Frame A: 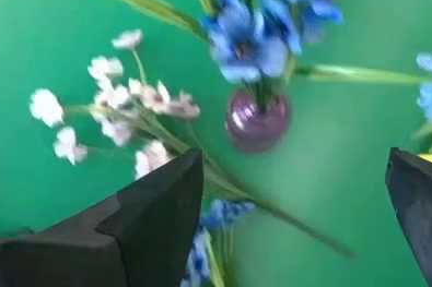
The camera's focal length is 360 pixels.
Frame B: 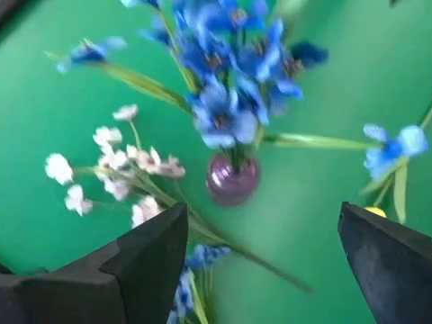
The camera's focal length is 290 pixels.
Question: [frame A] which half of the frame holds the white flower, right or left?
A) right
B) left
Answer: B) left

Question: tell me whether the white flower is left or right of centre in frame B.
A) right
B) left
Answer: B) left

